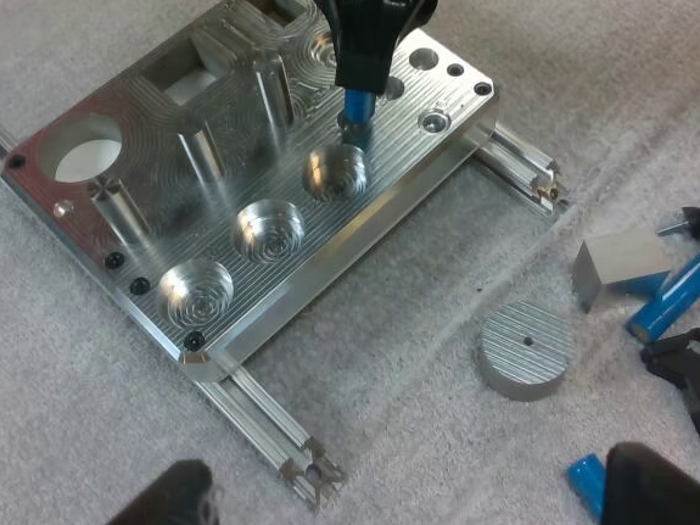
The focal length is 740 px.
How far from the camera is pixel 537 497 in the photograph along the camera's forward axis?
1.264 feet

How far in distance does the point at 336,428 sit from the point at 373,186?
13.6 cm

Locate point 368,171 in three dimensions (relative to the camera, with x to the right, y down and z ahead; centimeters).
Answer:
(1.0, -5.2, 42.3)

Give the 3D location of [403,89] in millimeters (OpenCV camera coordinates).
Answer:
(32, -104, 447)

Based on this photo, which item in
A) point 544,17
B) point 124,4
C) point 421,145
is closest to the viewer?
point 421,145

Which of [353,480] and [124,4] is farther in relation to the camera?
[124,4]

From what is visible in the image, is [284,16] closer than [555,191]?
No

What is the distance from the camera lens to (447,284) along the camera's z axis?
44.8 centimetres

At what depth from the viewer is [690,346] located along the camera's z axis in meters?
0.412

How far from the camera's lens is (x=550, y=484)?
15.28 inches

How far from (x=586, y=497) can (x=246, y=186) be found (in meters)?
0.247

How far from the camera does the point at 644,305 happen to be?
1.409ft

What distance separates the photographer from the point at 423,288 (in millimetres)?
448

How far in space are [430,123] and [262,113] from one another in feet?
0.327

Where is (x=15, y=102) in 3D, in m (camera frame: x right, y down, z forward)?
(-0.237, -0.113, 0.543)

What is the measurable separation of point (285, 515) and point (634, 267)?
0.230 m

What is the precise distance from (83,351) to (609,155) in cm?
35.1

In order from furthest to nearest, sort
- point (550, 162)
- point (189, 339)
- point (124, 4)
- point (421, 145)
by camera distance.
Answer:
point (124, 4) > point (550, 162) > point (421, 145) > point (189, 339)

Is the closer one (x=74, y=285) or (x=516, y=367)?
(x=516, y=367)

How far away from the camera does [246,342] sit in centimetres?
40.0

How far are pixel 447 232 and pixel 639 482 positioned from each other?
38.2cm

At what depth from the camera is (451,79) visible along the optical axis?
1.469 ft

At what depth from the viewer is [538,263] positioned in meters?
0.449
